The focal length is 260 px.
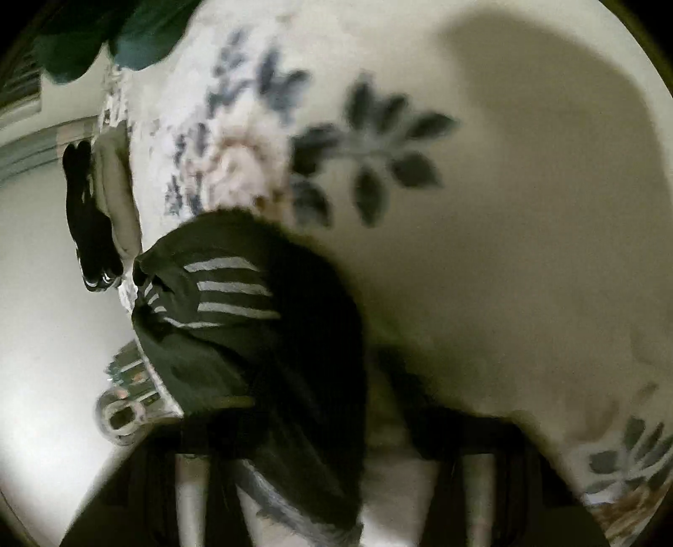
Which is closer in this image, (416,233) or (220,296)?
(416,233)

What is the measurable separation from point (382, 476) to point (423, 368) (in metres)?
0.118

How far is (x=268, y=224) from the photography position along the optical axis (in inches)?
5.37

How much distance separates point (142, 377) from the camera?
1.360 meters

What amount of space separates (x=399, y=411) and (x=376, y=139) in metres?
0.130

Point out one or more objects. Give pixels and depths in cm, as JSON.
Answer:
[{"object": "cream floral bedsheet", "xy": [505, 253], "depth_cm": 7.4}]

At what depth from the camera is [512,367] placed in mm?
83

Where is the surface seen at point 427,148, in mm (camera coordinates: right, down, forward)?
(32, -48, 78)

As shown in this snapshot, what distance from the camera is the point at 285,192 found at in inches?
4.80

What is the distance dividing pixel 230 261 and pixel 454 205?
0.130 m

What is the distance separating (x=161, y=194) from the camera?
221 millimetres

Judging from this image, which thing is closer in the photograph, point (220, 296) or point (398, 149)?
point (398, 149)

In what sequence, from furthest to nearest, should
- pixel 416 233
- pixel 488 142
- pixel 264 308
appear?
1. pixel 264 308
2. pixel 416 233
3. pixel 488 142

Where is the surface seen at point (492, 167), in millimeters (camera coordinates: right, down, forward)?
(52, -38, 67)

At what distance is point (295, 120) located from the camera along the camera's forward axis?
0.340 ft

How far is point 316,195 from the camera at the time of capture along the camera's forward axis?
11.2 cm

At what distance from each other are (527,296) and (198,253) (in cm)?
19.4

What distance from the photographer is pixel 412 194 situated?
8.7 centimetres
